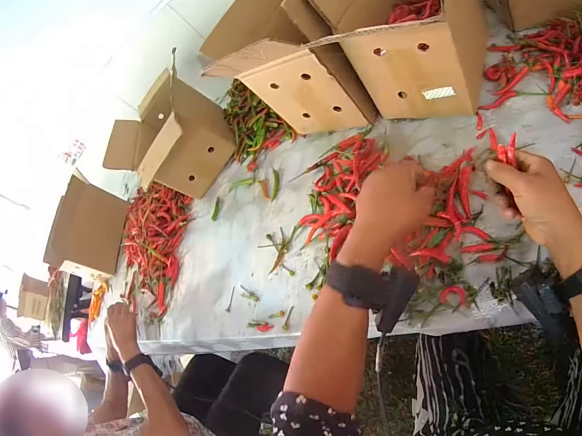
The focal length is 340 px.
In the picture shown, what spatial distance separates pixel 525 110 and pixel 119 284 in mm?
1064

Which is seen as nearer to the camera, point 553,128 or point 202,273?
point 553,128

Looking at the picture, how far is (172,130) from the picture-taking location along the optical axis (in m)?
0.603

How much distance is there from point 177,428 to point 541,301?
26.43 inches

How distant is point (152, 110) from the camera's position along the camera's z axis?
0.824m

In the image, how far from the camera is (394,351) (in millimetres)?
996

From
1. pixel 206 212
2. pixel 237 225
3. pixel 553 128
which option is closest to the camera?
pixel 553 128

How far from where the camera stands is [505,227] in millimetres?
335

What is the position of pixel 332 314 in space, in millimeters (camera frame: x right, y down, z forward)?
(36, 87, 299)

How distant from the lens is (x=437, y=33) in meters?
0.326

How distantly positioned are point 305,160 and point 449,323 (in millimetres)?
365

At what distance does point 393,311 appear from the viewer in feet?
1.076

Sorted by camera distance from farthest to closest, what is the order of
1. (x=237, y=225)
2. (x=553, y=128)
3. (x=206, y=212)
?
(x=206, y=212) → (x=237, y=225) → (x=553, y=128)

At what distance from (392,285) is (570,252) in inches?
7.09

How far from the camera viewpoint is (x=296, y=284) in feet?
1.588

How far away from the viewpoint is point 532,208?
24.7 cm

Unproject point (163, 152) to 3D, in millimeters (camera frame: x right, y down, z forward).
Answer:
(-243, -125, 600)

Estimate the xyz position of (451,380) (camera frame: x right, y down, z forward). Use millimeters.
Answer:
(241, 254, 445)

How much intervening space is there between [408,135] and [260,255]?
297 millimetres

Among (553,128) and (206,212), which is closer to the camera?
(553,128)

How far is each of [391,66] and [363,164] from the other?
14.7cm

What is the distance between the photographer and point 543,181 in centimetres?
24.5
